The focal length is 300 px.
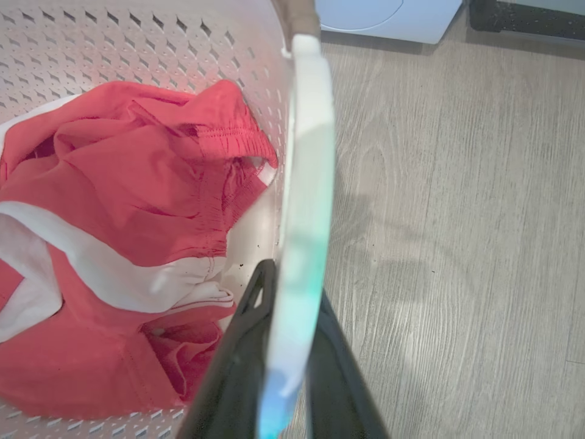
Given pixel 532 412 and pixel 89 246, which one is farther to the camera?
pixel 532 412

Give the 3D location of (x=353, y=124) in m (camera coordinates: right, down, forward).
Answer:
(0.075, -0.118, 0.372)

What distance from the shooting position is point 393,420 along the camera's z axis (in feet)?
1.10

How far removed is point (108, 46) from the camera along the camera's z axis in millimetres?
160

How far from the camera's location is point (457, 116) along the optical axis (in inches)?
14.57

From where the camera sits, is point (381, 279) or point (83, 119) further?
point (381, 279)

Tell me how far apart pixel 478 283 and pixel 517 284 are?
0.04 meters

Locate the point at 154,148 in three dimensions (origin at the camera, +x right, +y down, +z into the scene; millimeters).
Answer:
(-75, -39, 160)

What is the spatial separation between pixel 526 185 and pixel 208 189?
37.6 centimetres

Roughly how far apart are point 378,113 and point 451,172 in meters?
0.11

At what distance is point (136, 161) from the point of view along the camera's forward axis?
15.6 centimetres

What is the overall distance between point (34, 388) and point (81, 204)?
4.08 inches

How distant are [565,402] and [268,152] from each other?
1.420 feet

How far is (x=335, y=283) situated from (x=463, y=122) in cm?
25.0

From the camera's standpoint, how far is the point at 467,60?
0.38 m

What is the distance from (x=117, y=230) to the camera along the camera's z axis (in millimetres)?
147

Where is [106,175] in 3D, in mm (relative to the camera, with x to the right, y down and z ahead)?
(-97, -23, 150)

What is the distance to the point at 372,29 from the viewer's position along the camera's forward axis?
32.9 cm

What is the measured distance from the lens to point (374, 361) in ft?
1.12

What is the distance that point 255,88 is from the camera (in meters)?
0.17

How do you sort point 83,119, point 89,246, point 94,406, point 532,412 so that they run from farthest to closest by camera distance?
point 532,412
point 83,119
point 94,406
point 89,246

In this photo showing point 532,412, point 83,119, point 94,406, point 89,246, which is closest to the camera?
point 89,246

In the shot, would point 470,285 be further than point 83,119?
Yes
